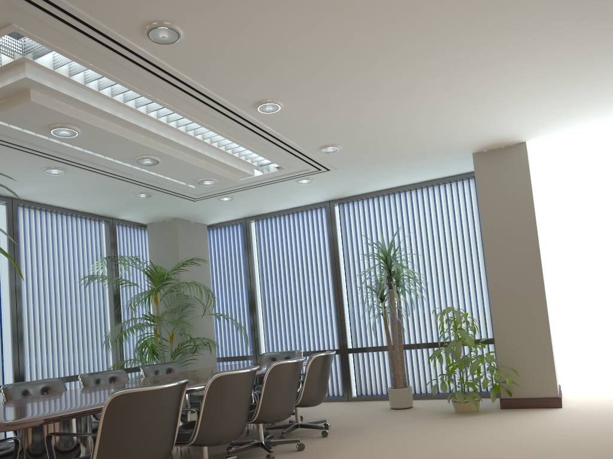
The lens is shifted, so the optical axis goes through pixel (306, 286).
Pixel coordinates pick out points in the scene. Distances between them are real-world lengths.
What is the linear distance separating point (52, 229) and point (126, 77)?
3988mm

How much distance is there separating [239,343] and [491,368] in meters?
4.29

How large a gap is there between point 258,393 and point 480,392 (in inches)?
151

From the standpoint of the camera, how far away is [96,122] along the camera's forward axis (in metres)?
4.20

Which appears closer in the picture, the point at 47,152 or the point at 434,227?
the point at 47,152

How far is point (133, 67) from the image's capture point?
3.67 m

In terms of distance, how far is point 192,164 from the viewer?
5289mm

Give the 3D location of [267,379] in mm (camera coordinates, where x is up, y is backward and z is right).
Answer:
(-808, -4518, -330)

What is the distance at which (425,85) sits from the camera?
4406 mm

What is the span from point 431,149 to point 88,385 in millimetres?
4545

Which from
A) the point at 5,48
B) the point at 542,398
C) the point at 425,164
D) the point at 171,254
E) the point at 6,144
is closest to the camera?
the point at 5,48

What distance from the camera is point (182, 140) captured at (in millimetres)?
4976

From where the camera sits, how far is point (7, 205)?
6406mm

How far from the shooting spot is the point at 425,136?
5623 millimetres

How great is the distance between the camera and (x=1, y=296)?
6361mm

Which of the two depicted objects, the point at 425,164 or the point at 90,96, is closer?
the point at 90,96

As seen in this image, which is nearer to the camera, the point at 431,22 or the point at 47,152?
the point at 431,22

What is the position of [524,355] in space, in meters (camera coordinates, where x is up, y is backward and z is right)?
(-0.80, -6.01, 2.49)

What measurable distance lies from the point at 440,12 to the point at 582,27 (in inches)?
44.7

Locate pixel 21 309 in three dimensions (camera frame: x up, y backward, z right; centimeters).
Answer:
(-30, -641, -346)

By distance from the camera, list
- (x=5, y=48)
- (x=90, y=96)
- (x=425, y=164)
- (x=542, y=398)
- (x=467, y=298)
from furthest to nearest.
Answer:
1. (x=467, y=298)
2. (x=425, y=164)
3. (x=542, y=398)
4. (x=90, y=96)
5. (x=5, y=48)

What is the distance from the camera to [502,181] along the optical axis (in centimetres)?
619

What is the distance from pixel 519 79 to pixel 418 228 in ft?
10.6
